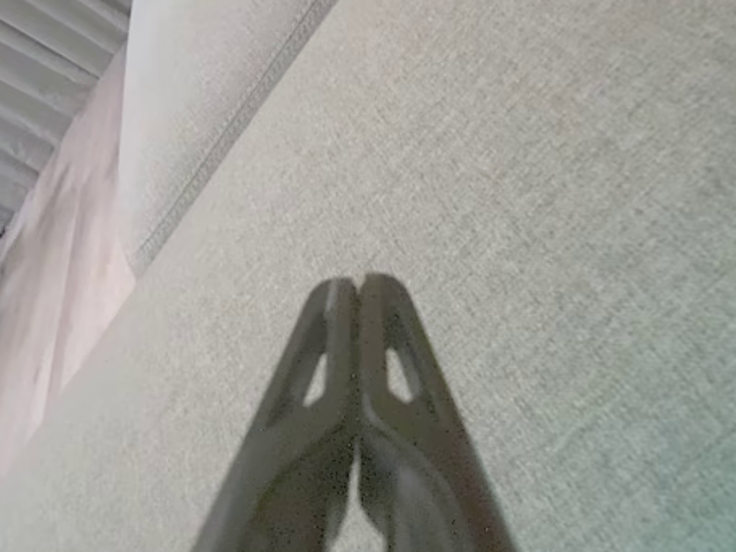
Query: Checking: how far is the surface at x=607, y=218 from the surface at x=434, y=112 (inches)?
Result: Somewhere around 3.4 inches.
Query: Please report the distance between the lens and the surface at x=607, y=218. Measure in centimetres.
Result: 17.0 centimetres.
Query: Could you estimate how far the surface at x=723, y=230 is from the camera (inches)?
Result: 5.9 inches from the camera.
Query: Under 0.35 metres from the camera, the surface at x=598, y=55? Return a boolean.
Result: true
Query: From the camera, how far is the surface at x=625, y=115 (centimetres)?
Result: Its depth is about 17.9 centimetres.
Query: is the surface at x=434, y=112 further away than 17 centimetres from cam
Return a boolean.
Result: true
